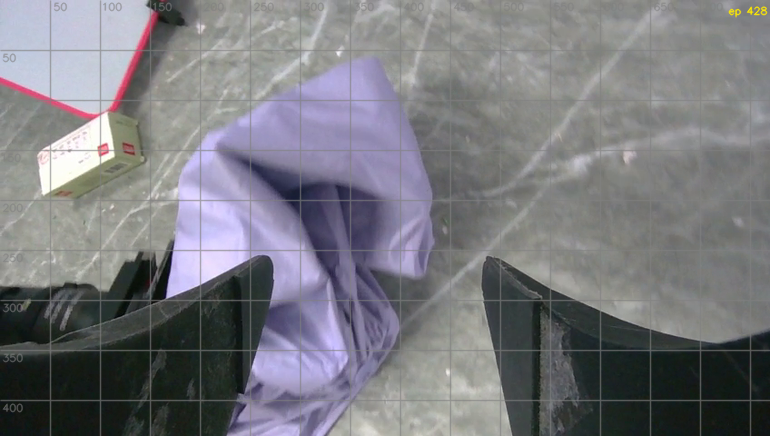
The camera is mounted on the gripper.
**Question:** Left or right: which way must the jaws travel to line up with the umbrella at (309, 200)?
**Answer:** Left, that's it.

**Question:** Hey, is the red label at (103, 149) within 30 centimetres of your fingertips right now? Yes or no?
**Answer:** No

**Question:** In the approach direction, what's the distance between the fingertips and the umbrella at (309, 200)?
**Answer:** It's 7.8 centimetres.

